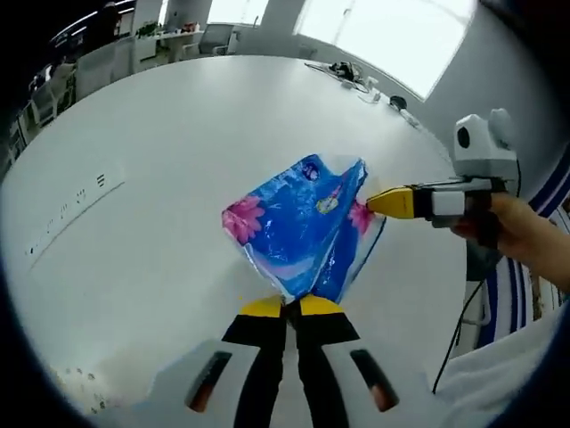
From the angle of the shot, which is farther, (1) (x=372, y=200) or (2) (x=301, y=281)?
(1) (x=372, y=200)

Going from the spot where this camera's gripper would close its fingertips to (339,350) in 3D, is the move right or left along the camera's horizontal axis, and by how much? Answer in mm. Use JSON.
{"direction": "right", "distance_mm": 21}

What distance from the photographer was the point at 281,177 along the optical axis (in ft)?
0.47

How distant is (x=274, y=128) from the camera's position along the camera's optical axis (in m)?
0.32

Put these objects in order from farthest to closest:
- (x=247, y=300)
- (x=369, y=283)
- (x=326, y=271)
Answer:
(x=369, y=283)
(x=247, y=300)
(x=326, y=271)

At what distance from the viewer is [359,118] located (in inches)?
19.87

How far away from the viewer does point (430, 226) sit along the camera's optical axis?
31.5cm

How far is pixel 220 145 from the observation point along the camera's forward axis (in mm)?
255

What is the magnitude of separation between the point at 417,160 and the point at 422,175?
87mm

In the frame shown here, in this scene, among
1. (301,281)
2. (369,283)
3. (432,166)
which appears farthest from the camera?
(432,166)

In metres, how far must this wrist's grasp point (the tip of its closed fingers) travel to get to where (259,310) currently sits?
0.04

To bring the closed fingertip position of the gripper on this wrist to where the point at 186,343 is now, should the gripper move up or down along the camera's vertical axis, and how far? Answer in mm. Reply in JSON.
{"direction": "down", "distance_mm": 63}

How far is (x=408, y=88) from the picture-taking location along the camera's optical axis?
51.59 inches

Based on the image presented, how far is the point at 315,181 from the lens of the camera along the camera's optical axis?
0.15m

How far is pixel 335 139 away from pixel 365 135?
13.6 centimetres

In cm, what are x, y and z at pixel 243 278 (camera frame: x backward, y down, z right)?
(-16.6, 6.3, -4.5)

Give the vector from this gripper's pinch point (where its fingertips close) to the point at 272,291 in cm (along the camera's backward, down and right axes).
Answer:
(-4.4, 2.5, -1.6)

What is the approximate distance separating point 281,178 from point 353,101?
0.67 metres

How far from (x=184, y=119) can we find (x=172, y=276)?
26.9cm

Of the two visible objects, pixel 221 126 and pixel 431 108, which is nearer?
pixel 221 126

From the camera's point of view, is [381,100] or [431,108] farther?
[431,108]

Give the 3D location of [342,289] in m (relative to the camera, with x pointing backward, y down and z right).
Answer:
(-0.130, 0.058, 0.039)

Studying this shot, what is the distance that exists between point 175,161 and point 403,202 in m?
0.27

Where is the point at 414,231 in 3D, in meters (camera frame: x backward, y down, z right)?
(-0.285, 0.034, 0.222)

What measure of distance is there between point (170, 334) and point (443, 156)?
1212 millimetres

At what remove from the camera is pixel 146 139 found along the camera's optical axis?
21.9 cm

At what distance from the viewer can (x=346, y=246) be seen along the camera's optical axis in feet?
0.49
